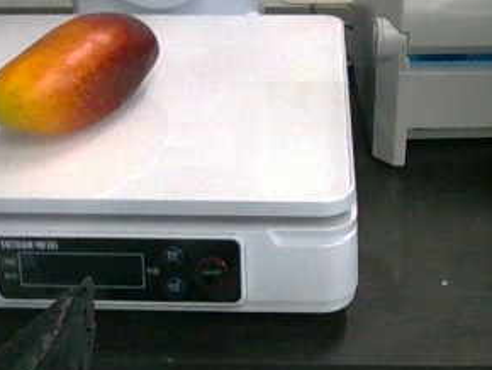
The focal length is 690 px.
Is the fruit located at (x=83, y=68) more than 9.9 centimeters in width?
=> no
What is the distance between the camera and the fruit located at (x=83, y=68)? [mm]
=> 391 millimeters
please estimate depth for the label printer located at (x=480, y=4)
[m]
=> 0.481 meters
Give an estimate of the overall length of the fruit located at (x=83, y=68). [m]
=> 0.108 meters
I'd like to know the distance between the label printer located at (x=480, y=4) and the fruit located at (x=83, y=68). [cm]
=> 27.1 centimeters
